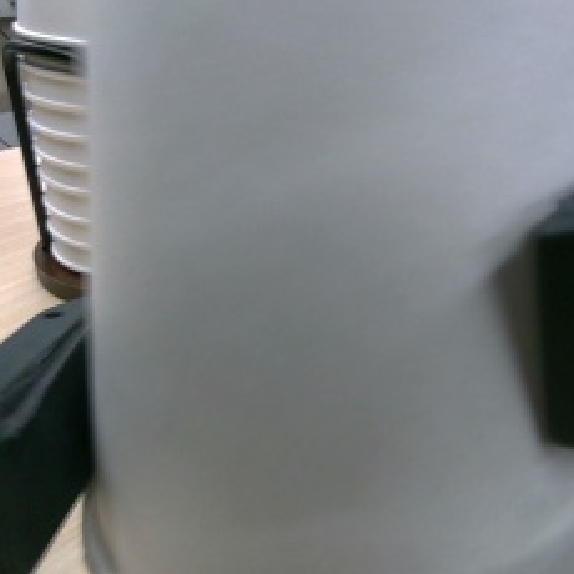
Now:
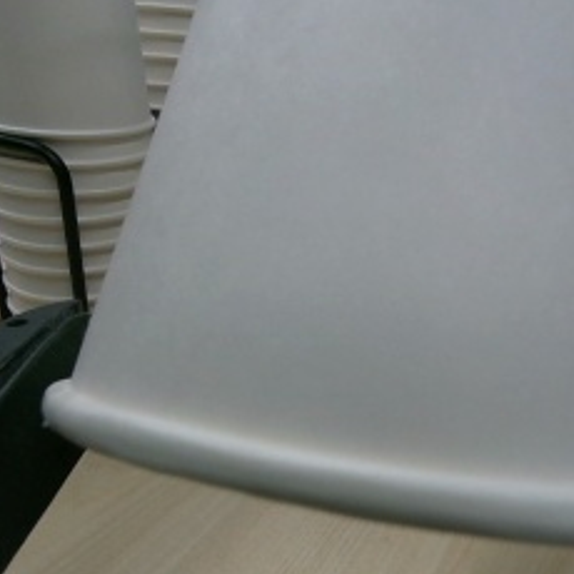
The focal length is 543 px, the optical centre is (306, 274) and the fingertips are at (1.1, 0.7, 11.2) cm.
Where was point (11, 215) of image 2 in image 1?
[51, 133]
